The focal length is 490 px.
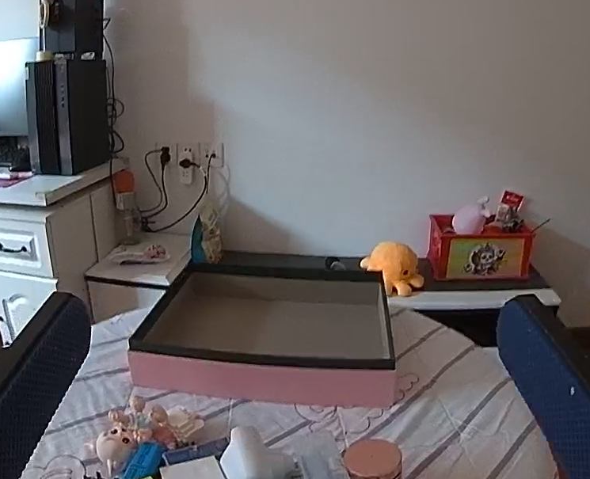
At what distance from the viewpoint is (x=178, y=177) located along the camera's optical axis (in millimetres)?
1709

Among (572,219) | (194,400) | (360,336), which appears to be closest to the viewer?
(194,400)

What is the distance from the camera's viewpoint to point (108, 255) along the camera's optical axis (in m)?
1.591

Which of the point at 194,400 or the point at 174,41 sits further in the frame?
the point at 174,41

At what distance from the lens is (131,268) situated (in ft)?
4.946

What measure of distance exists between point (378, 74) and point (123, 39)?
3.061 feet

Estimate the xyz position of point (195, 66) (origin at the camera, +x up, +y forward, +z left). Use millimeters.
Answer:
(598, 1602, 351)

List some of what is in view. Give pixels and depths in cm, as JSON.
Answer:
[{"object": "empty pink box", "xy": [267, 382], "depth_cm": 49.2}, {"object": "pink jar", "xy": [374, 465], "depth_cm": 34.8}, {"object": "low cabinet", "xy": [458, 298], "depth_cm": 140.9}, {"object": "striped cloth", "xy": [466, 418], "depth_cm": 45.5}]

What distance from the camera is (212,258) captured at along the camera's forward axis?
1.629 meters

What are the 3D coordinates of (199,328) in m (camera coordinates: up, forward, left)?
(-0.120, 0.630, 0.124)

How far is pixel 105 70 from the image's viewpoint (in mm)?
1543

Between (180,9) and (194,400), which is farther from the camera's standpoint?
(180,9)

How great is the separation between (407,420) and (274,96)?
134.0 centimetres

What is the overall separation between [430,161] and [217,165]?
746mm

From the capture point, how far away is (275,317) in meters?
0.668

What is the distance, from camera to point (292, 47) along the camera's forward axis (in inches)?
61.29

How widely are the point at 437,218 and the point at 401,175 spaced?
198mm

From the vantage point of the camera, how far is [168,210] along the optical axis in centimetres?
174.6
